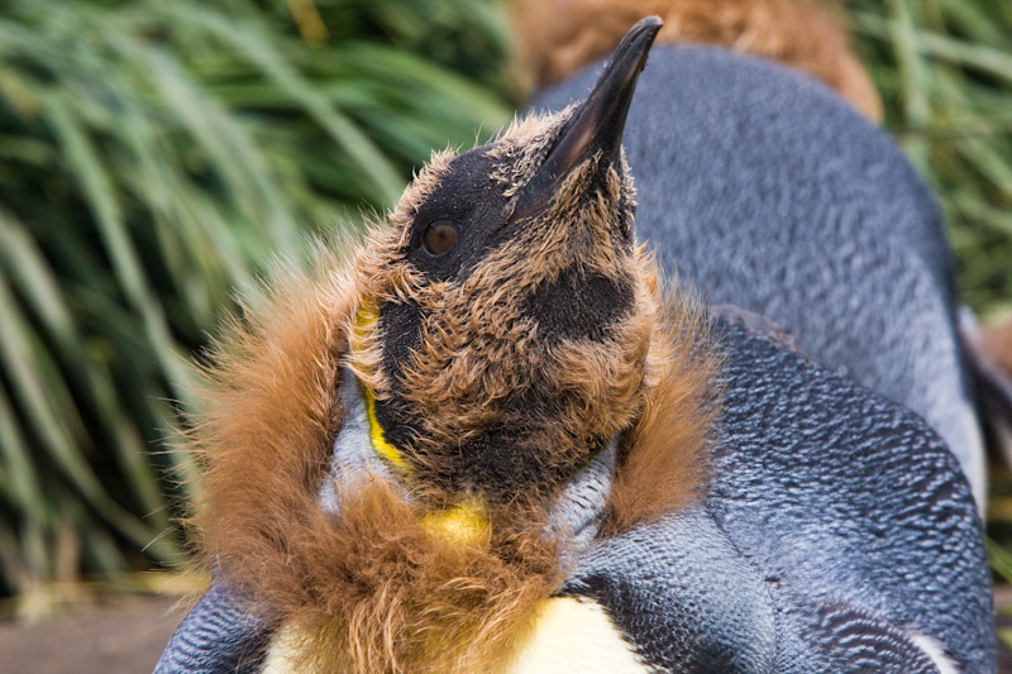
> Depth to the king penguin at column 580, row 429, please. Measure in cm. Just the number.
75.1
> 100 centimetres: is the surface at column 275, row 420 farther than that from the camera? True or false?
False
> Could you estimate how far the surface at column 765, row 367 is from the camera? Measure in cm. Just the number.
90.8
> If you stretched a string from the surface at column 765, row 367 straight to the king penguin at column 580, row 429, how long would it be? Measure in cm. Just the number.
19.0
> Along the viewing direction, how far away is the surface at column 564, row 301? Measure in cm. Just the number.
74.1
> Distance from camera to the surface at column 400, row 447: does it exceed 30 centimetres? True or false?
True
